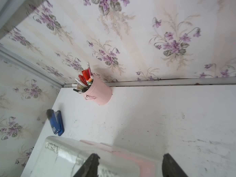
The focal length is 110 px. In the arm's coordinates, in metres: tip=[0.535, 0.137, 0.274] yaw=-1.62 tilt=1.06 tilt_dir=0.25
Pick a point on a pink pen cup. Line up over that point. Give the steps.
Pink pen cup: pixel (99, 94)
Where the gripper would land: (176, 164)
Offset right in the picture ≈ -0.241 m
Offset up in the picture ≈ 0.228 m
Picture right, in the arm's axes = (cos(yaw), sin(yaw)) = (cos(-1.62), sin(-1.62)) = (-0.049, -0.999)
Picture up, in the arm's axes = (-sin(yaw), cos(yaw)) = (0.999, -0.049)
Move = offset right × picture right + offset up × picture up = -0.241 × (-0.049, -0.999) + 0.228 × (0.999, -0.049) = (0.240, 0.230) m
New position = tip + move = (0.535, 0.137) + (0.240, 0.230) = (0.775, 0.367) m
Length of the move = √(0.240² + 0.230²) = 0.332 m
Lined up before the move (within 0.02 m)? 0.332 ≥ 0.02, so no
